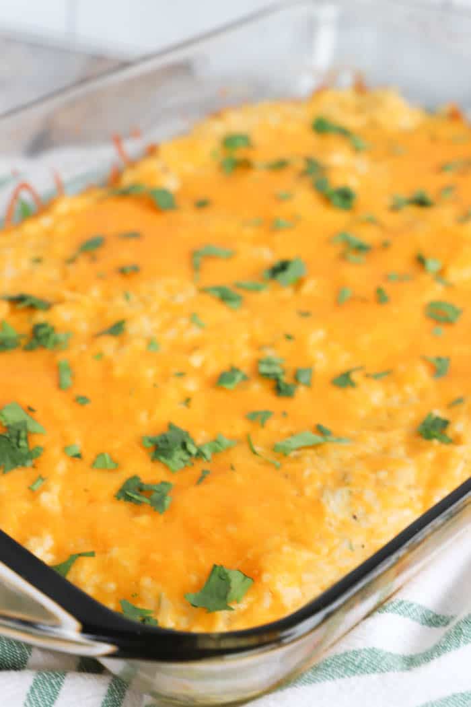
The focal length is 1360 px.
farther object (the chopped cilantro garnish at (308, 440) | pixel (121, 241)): pixel (121, 241)
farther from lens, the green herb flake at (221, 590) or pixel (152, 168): pixel (152, 168)
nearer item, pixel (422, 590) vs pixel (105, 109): pixel (422, 590)
